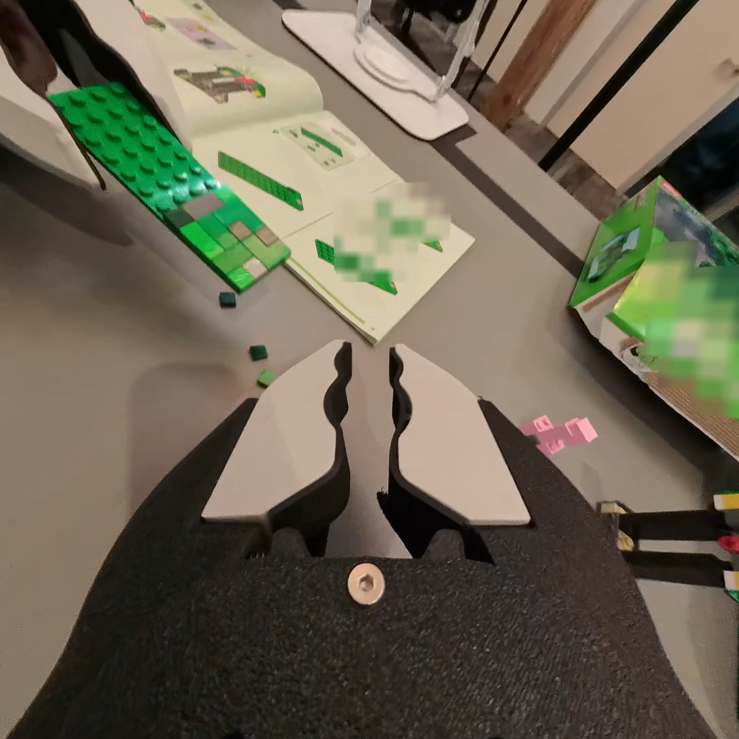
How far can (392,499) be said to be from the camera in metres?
0.076

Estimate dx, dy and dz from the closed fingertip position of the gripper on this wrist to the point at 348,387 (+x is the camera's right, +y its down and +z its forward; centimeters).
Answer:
(-1.3, 2.1, 4.3)

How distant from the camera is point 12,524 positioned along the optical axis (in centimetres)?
11.1

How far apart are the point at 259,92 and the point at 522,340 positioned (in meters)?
0.302

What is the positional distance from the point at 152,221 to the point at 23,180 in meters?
0.060

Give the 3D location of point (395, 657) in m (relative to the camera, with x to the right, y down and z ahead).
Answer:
(0.004, 0.039, 0.042)

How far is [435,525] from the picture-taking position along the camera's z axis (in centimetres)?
6.7

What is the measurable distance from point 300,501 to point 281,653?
1.01 inches

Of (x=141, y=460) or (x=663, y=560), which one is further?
(x=663, y=560)

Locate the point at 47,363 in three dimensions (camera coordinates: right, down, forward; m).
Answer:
(-0.140, -0.003, 0.135)

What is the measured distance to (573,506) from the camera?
6.5 cm

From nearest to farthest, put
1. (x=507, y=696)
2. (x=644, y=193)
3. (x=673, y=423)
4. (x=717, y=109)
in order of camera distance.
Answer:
(x=507, y=696), (x=673, y=423), (x=644, y=193), (x=717, y=109)

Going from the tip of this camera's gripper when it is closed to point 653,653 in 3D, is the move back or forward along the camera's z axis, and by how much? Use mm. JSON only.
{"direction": "back", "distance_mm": 98}

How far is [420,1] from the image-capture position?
168.0 cm

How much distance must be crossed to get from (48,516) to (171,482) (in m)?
0.092

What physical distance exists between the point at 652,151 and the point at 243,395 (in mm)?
3959

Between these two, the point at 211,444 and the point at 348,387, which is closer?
the point at 211,444

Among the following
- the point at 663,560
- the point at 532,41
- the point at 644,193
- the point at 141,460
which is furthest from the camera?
the point at 532,41

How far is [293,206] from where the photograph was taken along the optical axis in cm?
23.1

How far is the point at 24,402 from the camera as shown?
4.98 inches

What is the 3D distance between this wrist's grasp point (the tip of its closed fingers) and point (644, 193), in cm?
47.9

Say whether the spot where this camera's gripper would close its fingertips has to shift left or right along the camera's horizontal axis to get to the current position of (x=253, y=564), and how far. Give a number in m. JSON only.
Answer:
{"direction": "left", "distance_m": 0.020}

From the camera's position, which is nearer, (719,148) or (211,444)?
(211,444)

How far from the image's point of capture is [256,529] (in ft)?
0.200

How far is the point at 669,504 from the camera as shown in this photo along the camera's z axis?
249 millimetres

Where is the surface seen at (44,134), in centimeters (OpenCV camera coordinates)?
(-11.4, -8.3, 10.9)

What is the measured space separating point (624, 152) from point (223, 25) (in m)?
3.747
